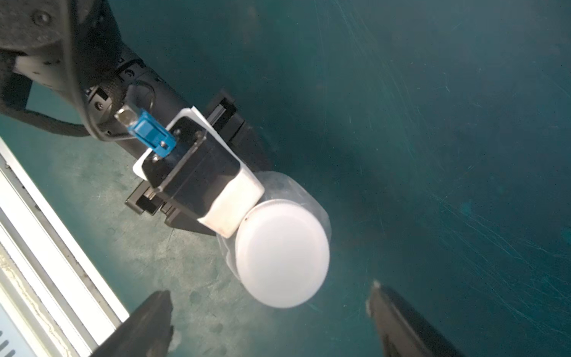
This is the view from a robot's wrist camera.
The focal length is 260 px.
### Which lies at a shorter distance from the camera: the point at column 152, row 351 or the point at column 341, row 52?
The point at column 152, row 351

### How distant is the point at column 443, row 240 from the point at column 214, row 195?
Around 0.276 m

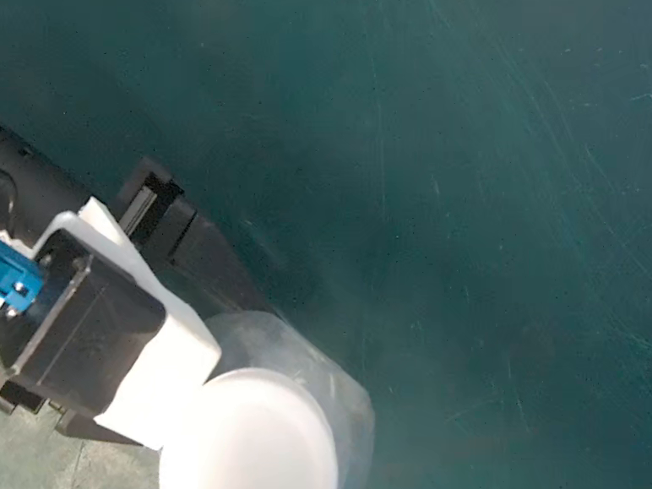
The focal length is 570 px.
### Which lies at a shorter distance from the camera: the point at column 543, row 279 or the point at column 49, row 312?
The point at column 49, row 312

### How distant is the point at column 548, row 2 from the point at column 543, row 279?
Around 0.137 m

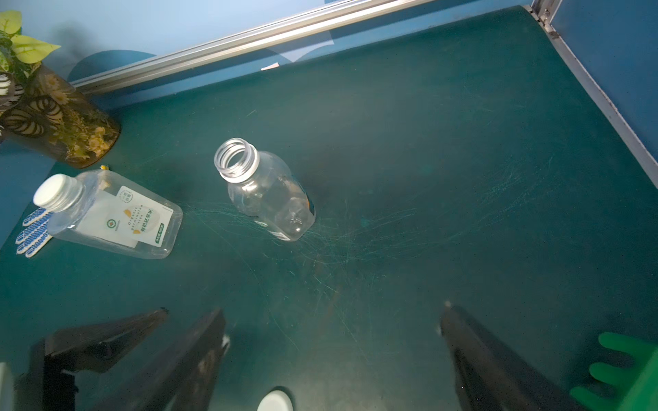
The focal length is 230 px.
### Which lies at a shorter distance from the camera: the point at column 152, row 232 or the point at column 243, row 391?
The point at column 243, row 391

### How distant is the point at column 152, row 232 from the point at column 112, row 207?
Around 0.067 m

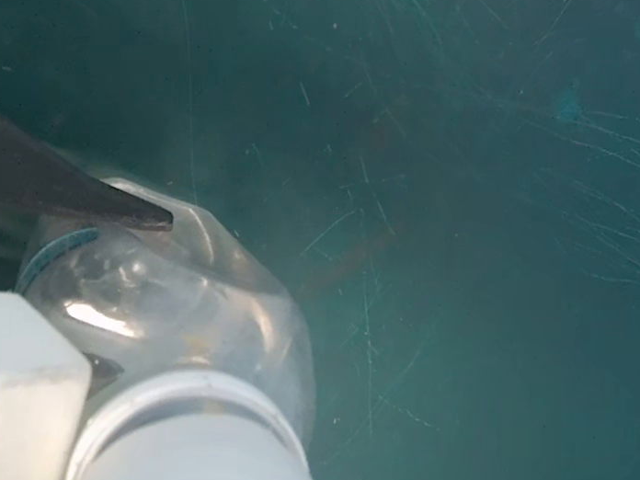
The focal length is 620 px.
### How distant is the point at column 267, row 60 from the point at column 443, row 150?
Around 0.087 m

